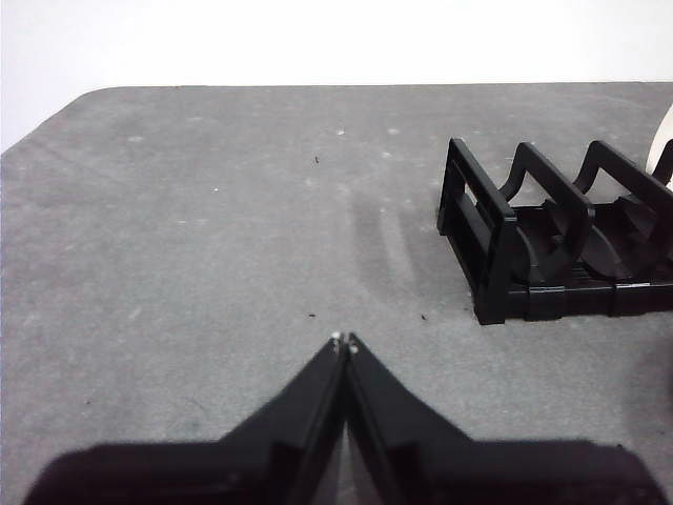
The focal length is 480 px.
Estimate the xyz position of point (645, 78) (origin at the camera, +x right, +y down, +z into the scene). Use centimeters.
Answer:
(47.5, -27.6, 75.6)

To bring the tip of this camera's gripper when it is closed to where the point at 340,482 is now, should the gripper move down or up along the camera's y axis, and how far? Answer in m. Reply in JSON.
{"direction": "down", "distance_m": 0.078}

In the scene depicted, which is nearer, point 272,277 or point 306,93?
point 272,277

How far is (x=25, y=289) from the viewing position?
1.077 ft

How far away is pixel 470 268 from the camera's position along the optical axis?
0.34 meters

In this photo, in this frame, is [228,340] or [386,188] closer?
[228,340]

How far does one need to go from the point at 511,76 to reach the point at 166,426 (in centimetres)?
71.5

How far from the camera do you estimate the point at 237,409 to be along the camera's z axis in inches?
9.83

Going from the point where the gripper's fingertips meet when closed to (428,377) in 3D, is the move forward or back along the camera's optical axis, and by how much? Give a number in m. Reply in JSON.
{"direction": "forward", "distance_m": 0.135}

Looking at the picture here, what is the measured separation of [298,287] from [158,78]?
550 mm

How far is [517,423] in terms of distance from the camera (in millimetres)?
244

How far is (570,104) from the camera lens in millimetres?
656

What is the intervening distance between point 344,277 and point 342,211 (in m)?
0.09

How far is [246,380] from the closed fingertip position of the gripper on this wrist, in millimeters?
150

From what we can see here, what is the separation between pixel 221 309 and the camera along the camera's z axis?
12.30 inches

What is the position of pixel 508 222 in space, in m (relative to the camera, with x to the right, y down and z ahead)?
(0.090, -0.017, 0.263)

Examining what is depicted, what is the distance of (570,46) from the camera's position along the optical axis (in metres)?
0.72

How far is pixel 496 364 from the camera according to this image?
276 mm

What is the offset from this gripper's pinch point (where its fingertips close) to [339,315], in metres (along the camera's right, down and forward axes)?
(-0.003, 0.013, 0.177)

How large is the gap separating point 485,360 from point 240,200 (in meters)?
0.26

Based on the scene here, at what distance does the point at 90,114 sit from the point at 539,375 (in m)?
0.62

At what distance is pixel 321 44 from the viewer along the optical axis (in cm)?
71.2

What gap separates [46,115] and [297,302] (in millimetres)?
652

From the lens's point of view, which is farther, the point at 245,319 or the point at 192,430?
the point at 245,319

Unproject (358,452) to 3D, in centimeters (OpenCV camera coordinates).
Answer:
(0.3, 4.2, 10.1)

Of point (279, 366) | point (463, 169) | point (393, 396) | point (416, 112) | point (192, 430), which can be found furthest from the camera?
point (416, 112)

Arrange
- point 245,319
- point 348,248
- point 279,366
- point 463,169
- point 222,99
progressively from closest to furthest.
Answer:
point 279,366 < point 245,319 < point 463,169 < point 348,248 < point 222,99
